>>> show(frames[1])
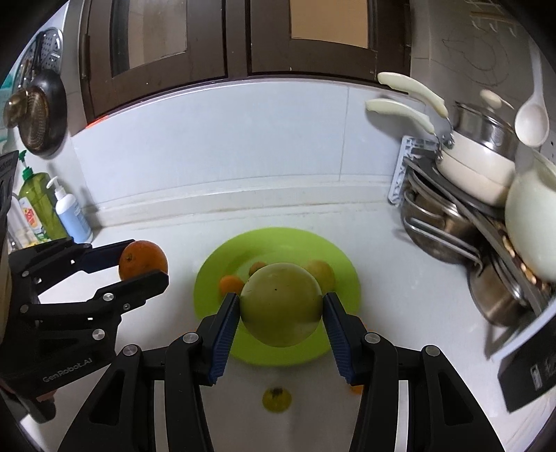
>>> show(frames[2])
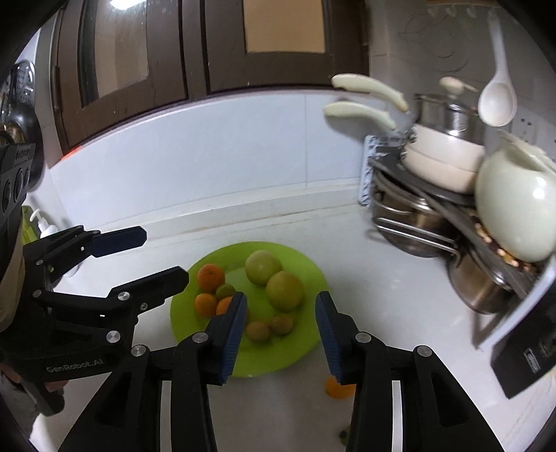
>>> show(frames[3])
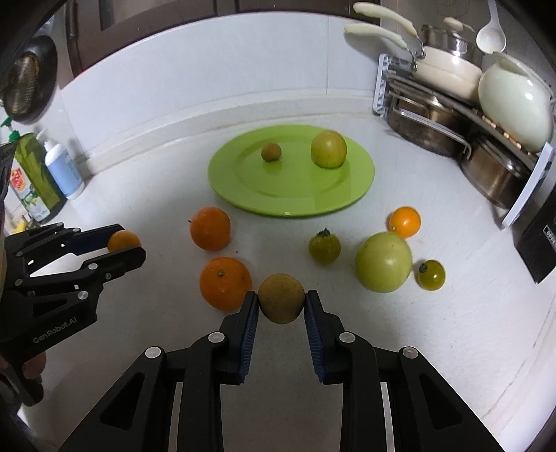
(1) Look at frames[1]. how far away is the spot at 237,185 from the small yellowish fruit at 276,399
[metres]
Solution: Estimated: 0.373m.
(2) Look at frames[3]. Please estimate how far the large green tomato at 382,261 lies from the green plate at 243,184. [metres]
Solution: Somewhere around 0.185m.
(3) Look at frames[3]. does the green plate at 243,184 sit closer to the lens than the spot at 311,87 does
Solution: Yes
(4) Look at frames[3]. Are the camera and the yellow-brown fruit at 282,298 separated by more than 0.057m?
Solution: Yes
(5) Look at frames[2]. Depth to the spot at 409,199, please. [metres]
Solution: Around 0.290m.
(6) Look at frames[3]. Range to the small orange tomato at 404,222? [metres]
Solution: It's 0.189m away.
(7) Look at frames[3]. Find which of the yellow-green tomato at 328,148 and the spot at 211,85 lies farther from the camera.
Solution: That's the spot at 211,85.
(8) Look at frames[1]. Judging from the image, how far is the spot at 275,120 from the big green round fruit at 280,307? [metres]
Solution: That's roughly 0.341m.
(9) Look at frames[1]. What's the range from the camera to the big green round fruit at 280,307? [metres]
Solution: I'd say 0.102m.
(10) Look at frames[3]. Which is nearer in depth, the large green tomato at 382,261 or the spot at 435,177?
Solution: The large green tomato at 382,261, I think.
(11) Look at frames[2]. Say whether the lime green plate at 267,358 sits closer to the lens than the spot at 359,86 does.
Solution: Yes
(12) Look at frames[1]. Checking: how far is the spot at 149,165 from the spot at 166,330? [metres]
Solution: It comes to 0.320m.
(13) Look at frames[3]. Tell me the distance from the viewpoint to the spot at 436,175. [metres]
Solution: It's roughly 0.284m from the lens.
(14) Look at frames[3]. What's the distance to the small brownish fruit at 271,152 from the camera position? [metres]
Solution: It's 0.280m away.
